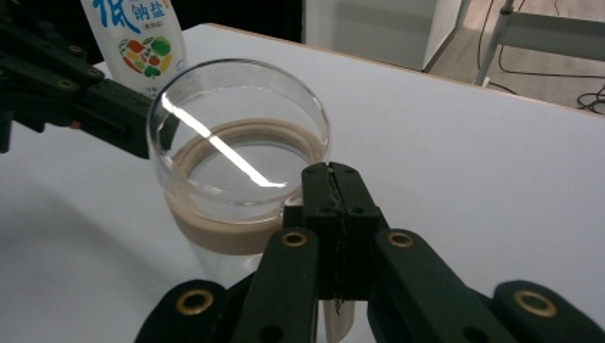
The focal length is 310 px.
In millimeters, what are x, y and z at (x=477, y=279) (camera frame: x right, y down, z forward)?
(115, 71, 204)

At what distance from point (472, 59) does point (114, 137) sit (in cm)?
214.6

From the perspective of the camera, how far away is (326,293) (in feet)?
0.27

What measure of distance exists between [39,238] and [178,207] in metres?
0.20

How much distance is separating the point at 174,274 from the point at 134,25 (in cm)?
24.6

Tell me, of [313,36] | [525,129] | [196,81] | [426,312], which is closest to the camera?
[426,312]

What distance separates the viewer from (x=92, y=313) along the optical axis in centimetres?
19.5

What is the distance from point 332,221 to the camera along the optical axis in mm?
80

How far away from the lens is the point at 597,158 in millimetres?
283

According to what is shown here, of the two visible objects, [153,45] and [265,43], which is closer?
[153,45]

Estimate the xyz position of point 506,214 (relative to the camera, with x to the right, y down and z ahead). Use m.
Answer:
(0.158, 0.033, 0.241)

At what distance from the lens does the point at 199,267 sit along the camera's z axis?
0.22 m

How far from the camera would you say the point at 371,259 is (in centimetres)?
7.6

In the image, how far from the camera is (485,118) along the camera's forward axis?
334 millimetres

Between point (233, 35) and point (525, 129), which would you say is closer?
point (525, 129)

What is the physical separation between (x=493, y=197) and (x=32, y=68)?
316mm

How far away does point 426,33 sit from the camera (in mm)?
1525
